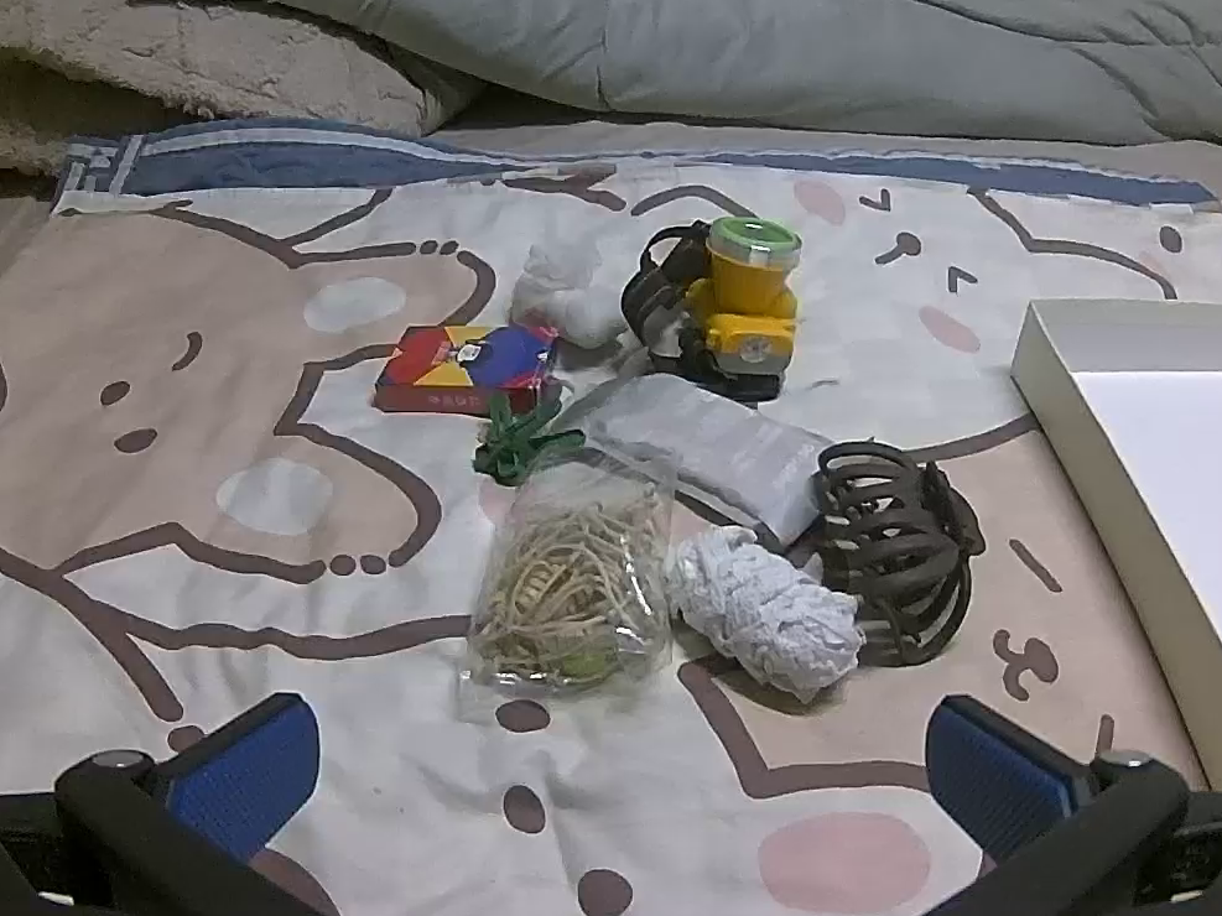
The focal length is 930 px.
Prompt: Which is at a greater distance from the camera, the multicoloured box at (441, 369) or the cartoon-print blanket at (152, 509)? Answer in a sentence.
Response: Of the multicoloured box at (441, 369) and the cartoon-print blanket at (152, 509), the more remote from the camera is the multicoloured box.

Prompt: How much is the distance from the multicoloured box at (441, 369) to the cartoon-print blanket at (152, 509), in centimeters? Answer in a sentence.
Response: The straight-line distance between the multicoloured box at (441, 369) and the cartoon-print blanket at (152, 509) is 17.2 centimeters.

